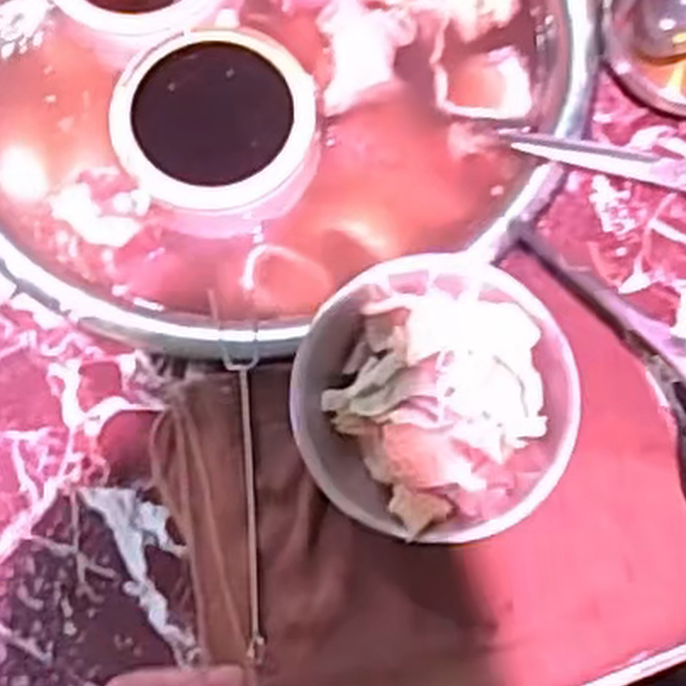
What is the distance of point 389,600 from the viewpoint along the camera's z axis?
602 millimetres

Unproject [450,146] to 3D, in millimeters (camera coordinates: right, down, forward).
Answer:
(71, -130, 698)

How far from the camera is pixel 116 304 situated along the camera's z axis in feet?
2.13

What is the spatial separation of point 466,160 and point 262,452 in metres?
0.23

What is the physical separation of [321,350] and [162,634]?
0.18m

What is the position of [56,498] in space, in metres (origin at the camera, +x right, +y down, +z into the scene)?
(-0.164, 0.089, 0.622)

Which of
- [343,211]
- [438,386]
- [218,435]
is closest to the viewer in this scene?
[438,386]

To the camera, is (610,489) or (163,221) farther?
(163,221)

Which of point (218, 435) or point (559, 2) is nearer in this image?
point (218, 435)

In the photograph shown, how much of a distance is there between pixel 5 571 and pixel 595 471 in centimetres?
33.8

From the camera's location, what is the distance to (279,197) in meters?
0.69

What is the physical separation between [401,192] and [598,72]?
0.481 ft

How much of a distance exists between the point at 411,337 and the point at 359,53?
234 mm

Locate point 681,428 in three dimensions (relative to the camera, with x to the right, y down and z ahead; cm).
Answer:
(19.6, 4.9, 62.0)

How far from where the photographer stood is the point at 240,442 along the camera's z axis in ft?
2.02

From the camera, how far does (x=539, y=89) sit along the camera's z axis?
69.8cm

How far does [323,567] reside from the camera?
60.3 cm

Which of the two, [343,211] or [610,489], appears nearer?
[610,489]

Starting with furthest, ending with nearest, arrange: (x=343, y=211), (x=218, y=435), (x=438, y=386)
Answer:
(x=343, y=211), (x=218, y=435), (x=438, y=386)

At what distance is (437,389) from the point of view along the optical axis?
1.836ft

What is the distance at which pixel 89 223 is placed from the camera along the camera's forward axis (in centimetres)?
66.9

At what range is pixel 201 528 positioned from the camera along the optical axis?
613 millimetres

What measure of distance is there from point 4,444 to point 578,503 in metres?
0.33
